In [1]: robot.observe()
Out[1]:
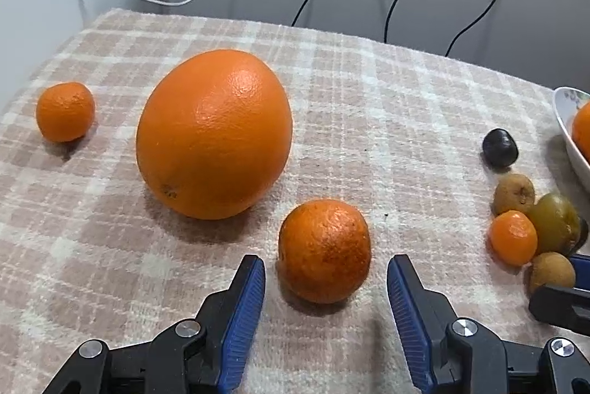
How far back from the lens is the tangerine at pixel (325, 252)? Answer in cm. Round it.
11cm
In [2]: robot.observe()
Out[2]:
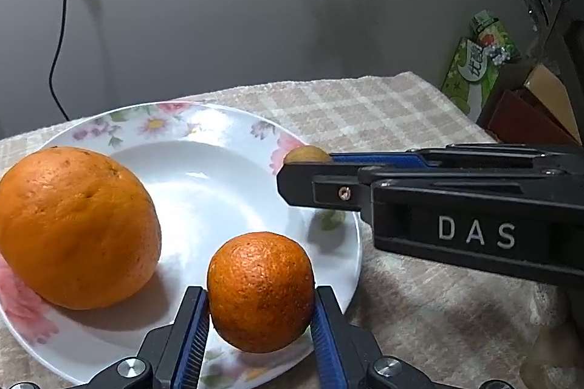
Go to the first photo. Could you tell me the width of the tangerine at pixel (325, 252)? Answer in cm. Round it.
3cm
